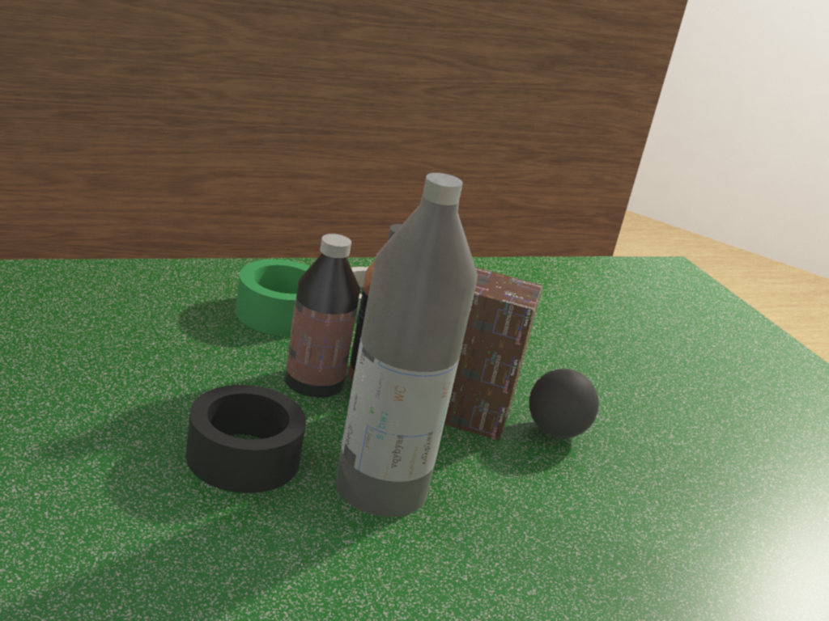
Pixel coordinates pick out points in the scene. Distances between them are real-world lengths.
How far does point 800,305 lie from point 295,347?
313.4 centimetres

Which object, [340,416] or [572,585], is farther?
[340,416]

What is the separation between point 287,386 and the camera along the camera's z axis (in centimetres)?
108.4

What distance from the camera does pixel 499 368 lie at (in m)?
1.028

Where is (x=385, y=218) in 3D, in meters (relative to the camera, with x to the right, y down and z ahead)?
(-0.046, -0.148, 1.625)

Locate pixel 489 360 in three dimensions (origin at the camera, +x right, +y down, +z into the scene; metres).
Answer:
(0.076, 0.051, 1.027)

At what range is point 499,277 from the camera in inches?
41.22

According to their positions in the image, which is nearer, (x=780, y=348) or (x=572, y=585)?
(x=572, y=585)

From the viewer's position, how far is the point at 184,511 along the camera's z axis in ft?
2.870

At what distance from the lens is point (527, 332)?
3.295 feet

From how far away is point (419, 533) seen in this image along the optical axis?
0.906m

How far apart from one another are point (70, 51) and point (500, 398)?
2.434 feet

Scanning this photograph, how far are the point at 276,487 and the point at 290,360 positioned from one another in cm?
18.3

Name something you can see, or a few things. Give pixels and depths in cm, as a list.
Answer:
- bottle (323,322): 103.2 cm

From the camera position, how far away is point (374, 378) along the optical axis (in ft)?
2.832

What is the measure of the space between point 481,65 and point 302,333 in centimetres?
68.6

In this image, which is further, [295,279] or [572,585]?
[295,279]

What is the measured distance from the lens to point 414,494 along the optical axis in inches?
36.17
